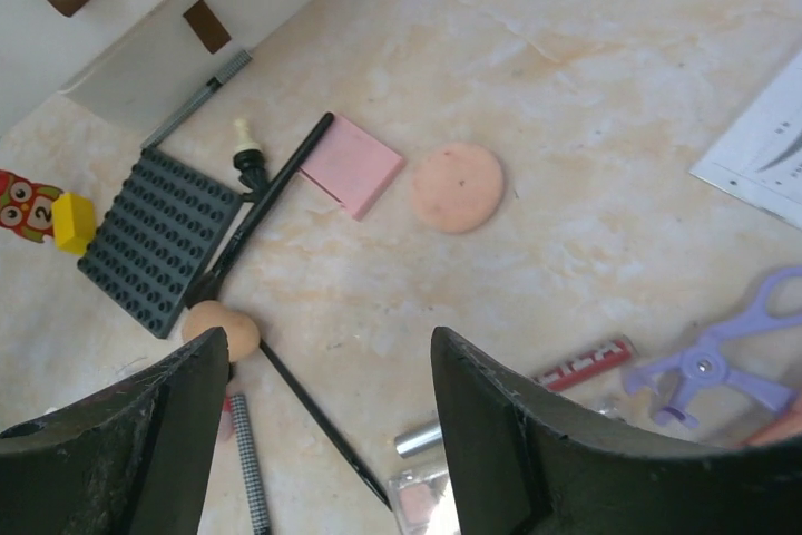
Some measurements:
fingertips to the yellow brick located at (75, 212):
37.7 centimeters
